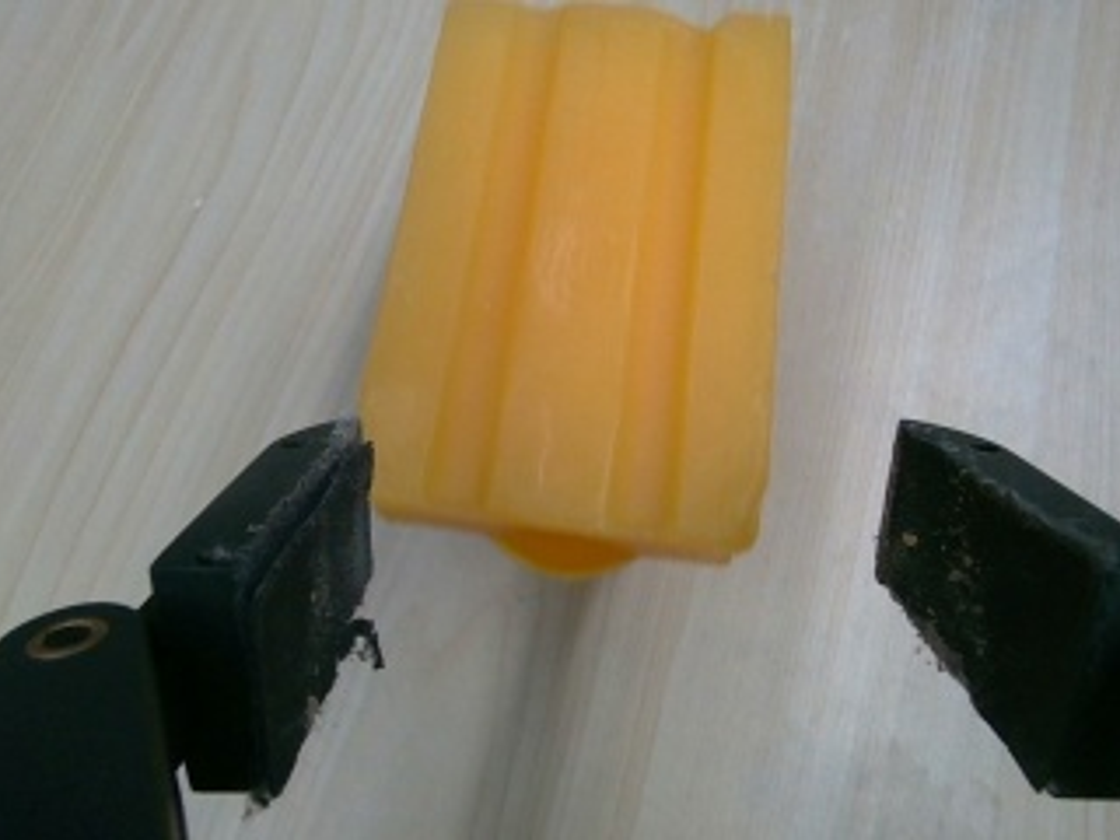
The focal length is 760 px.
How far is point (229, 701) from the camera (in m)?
0.068
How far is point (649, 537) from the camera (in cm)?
12.1
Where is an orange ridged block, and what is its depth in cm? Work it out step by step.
Location: (568, 400)
Opposite edges: (389, 278), (774, 300)
Span in the image = √((774 - 389)² + (300 - 278)²) = 386 px
Physical span ≈ 6.7 cm
Distance = focal length × physical span / span in the image = 760 × 6.7 / 386 = 13.2 cm
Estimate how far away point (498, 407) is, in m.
0.127
